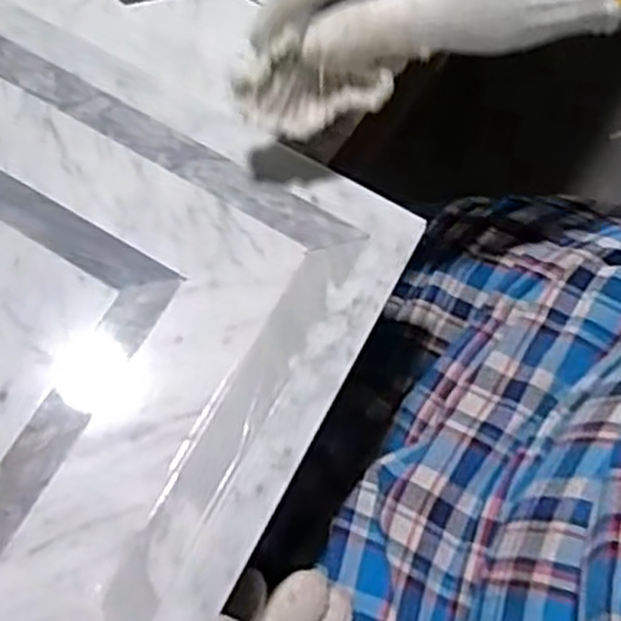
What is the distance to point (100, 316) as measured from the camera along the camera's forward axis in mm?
349

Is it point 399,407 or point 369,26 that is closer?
point 369,26

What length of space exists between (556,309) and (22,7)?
0.31 meters

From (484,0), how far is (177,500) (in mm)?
228

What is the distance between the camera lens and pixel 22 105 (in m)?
0.38

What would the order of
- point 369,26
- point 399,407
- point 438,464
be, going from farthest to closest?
point 399,407
point 438,464
point 369,26

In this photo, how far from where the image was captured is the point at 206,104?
38.9 cm

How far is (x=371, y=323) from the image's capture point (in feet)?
1.18

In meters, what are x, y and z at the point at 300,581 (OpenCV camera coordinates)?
(-0.006, 0.113, 0.377)

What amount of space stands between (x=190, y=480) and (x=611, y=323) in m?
0.21

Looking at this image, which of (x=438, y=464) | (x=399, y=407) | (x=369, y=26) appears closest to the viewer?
(x=369, y=26)

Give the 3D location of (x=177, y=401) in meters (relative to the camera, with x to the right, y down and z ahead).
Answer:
(-0.055, 0.035, 0.341)

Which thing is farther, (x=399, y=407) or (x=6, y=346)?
(x=399, y=407)

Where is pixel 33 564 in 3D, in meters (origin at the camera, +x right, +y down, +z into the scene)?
(-0.103, 0.091, 0.320)

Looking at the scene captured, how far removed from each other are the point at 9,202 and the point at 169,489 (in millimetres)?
145

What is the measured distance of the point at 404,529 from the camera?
385 millimetres

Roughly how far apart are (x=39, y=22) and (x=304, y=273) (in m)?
0.19

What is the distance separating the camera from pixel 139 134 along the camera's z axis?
0.38 meters

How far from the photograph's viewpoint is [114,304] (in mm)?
350

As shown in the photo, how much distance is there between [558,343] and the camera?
1.314 feet

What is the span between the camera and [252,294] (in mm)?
357
